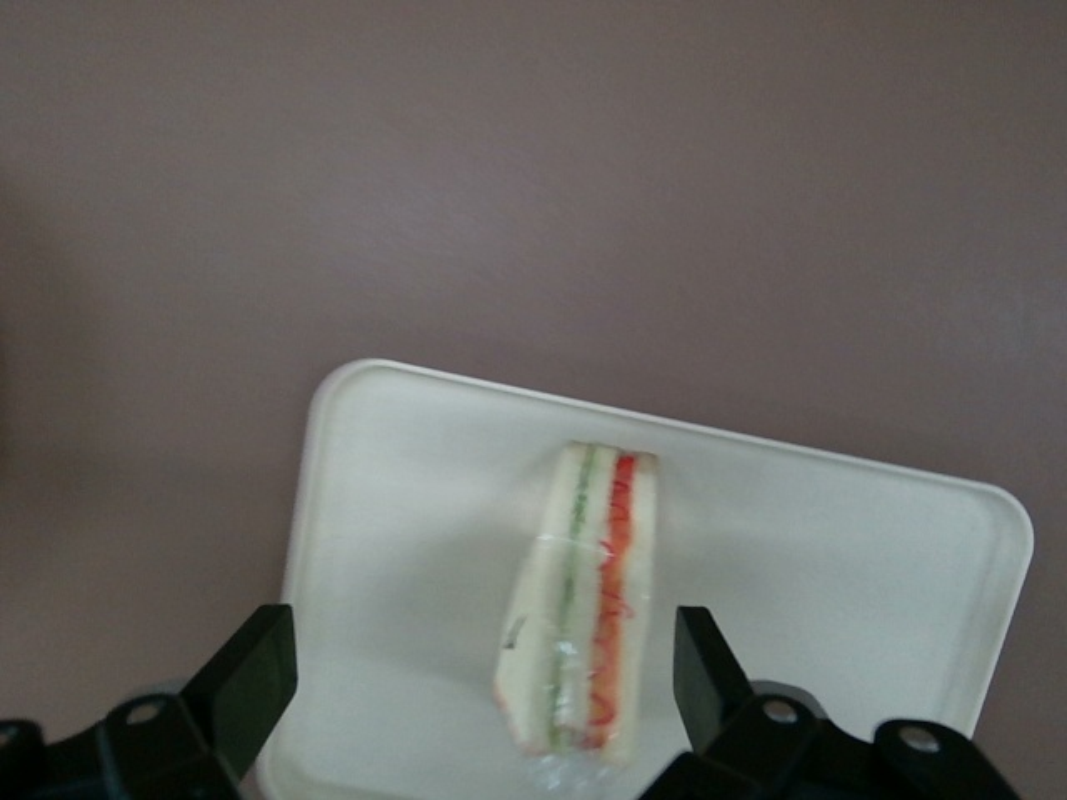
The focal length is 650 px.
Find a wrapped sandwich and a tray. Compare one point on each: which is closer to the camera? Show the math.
Wrapped sandwich: at (584, 609), depth ≈ 27.7 cm
Tray: at (801, 534), depth ≈ 34.1 cm
Compare the depths: 27.7 < 34.1
Answer: wrapped sandwich
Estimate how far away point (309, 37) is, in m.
0.31
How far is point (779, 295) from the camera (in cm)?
32.5
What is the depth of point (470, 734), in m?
0.36
